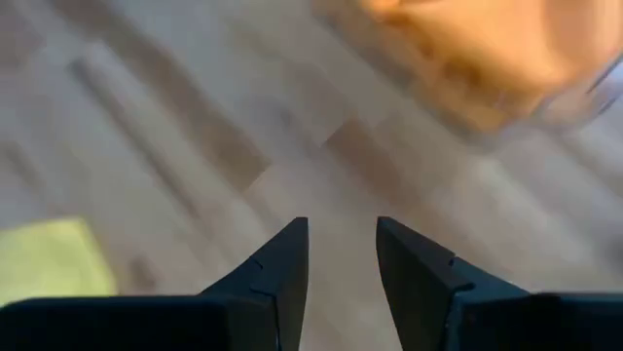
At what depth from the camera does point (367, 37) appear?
0.967 ft

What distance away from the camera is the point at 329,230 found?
0.270 meters

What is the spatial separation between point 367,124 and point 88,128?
0.269 meters

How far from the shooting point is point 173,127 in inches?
11.71

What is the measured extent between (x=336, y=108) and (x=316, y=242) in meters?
0.120

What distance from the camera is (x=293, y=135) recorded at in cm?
28.6

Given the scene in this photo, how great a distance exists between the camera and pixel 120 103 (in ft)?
1.005

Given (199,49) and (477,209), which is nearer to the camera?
(477,209)

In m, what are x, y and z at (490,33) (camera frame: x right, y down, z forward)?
(0.103, -0.085, 0.187)

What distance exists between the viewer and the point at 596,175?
258 millimetres

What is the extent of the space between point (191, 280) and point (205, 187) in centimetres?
8.1

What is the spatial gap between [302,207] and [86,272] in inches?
7.86

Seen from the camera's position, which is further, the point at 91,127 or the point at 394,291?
the point at 91,127

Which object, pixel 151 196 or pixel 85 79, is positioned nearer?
pixel 151 196

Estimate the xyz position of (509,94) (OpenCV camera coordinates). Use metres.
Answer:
(0.115, -0.049, 0.188)

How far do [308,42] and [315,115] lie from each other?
73 mm

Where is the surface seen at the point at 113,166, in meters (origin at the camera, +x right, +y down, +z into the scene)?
(-0.193, -0.010, 0.297)

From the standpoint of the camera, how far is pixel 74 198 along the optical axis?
0.295m

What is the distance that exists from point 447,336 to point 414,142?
0.757 feet

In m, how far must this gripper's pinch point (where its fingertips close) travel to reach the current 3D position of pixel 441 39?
0.145

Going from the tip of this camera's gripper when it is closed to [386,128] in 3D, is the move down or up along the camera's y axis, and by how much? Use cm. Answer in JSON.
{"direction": "up", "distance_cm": 6.1}

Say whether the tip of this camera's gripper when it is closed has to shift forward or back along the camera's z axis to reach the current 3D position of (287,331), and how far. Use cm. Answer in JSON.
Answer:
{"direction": "back", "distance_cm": 4.1}

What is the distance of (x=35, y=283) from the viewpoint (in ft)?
0.894

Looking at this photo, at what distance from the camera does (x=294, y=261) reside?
72 millimetres

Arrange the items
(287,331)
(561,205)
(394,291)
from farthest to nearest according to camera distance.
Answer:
(561,205)
(394,291)
(287,331)

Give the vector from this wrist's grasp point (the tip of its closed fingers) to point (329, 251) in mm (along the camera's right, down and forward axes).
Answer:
(0, 44, 159)

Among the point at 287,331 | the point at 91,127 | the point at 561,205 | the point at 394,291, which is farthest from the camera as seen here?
the point at 91,127
